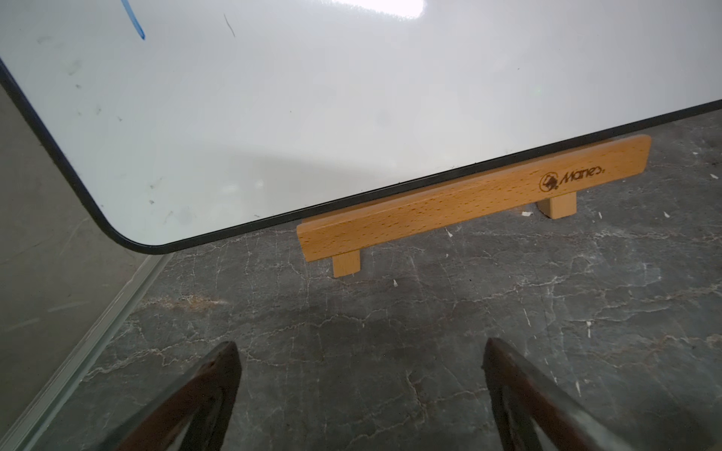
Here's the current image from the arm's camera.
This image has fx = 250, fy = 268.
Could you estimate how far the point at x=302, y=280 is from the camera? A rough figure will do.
18 centimetres.

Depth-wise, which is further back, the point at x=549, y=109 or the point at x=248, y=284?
The point at x=248, y=284.

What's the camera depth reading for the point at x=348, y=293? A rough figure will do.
17 centimetres.

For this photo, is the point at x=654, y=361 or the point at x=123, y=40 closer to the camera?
The point at x=123, y=40.

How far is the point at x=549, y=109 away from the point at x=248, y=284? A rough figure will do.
22 centimetres.

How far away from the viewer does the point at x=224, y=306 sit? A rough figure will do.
17 centimetres.

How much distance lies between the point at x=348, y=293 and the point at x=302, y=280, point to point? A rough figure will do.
3 centimetres.

